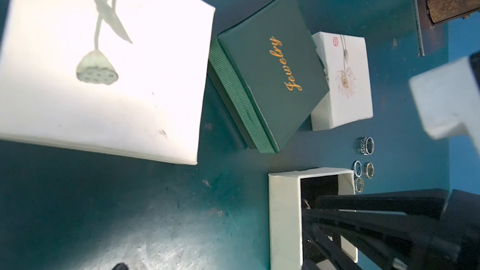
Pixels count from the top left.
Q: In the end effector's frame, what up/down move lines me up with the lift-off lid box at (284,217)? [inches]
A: 2.1in down
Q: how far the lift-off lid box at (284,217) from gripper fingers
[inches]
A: 4.2in
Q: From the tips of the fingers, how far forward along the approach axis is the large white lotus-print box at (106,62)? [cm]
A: 3.9cm
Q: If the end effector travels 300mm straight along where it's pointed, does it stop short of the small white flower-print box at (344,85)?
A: no
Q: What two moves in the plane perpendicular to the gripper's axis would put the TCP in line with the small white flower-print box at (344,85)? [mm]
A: 131mm right / 27mm up
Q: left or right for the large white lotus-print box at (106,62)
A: left
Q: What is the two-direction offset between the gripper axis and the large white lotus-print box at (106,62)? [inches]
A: 1.9in left / 2.8in up
